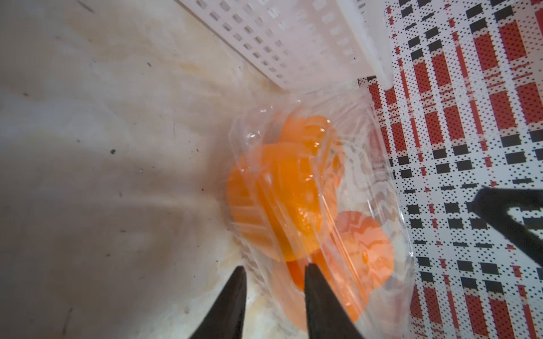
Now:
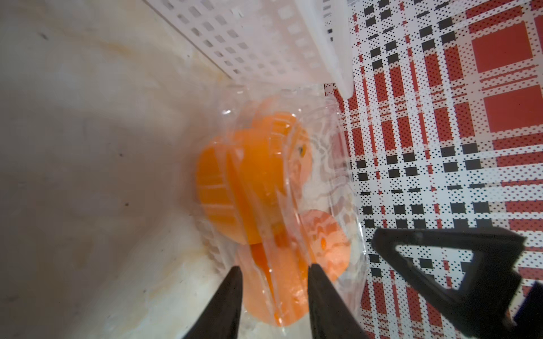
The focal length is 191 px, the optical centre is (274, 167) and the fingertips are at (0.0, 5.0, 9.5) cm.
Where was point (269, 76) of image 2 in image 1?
[309, 76]
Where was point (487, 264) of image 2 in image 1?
out of view
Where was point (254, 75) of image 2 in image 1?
[295, 77]
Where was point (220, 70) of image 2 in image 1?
[264, 77]
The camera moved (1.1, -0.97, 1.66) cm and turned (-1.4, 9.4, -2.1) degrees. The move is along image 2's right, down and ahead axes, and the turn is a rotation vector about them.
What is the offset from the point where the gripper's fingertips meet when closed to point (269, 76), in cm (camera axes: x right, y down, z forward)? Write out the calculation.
Match in image 1: (309, 76)
Lens distortion: small
Corrected for the turn = (309, 76) rotated by (1.4, -9.4, 2.1) degrees = (281, 73)
Parallax in x = 281 - 269 = 12 px
Pixels from centre = 281 - 274 = 7 px
Depth = (focal length · move right - pixels from centre · move ahead) / parallax = (191 · 1.1 - 7 · 1.66) / 12 = (210.1 - 11.62) / 12 = 198.48 / 12 = 16.5 cm
Right of the camera ≈ -0.4 cm
Down from the camera ≈ -7.4 cm
Offset = (right, down, depth) - fingertips = (-0.4, -7.4, 16.5) - (0.0, 5.0, 9.5) = (-0.4, -12.4, 7.0) cm
Between the fingers? no
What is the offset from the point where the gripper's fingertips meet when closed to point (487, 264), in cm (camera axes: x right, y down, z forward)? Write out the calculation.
Match in image 1: out of view, so can't triangulate
Depth ≈ 11.9 cm
Right of the camera ≈ 13.4 cm
Down from the camera ≈ 5.7 cm
Offset = (right, down, depth) - fingertips = (13.4, 5.7, 11.9) - (0.0, 5.0, 9.5) = (13.4, 0.7, 2.4) cm
Between the fingers? no
